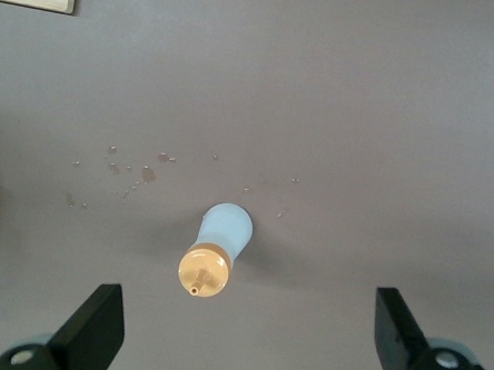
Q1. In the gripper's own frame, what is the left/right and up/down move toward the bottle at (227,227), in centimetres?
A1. Left 5.2cm; down 9.2cm.

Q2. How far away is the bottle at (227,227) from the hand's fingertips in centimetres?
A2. Roughly 38.0cm.

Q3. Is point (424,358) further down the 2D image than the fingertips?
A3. Yes.

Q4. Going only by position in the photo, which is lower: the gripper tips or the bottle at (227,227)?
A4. The gripper tips.

